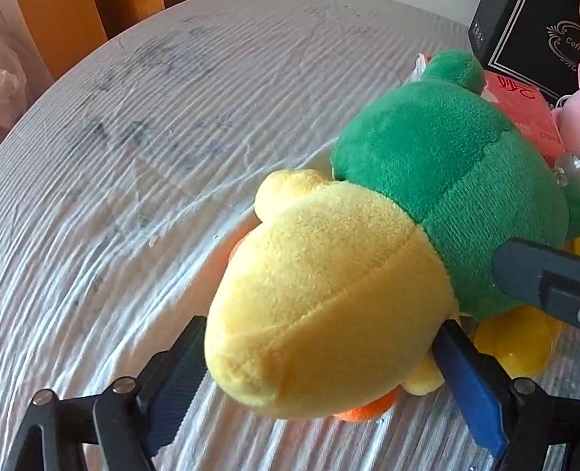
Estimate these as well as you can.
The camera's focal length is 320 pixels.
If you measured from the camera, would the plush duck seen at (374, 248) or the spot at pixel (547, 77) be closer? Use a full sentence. Between the plush duck seen at (374, 248) and the spot at pixel (547, 77), the one that comes first in depth is the plush duck seen at (374, 248).
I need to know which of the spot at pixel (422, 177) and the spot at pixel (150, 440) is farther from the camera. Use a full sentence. Checking the spot at pixel (422, 177) against the spot at pixel (150, 440), the farther from the camera turns out to be the spot at pixel (422, 177).
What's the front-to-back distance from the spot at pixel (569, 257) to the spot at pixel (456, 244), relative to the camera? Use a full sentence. Behind the spot at pixel (569, 257), at a greater camera distance, sits the spot at pixel (456, 244), by 3.3 centimeters.
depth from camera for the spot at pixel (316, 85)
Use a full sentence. The camera sees the spot at pixel (316, 85) at a depth of 24.4 centimeters.
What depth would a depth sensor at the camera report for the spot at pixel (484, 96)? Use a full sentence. The z-distance from the camera to the spot at pixel (484, 96) is 17.1 centimeters.
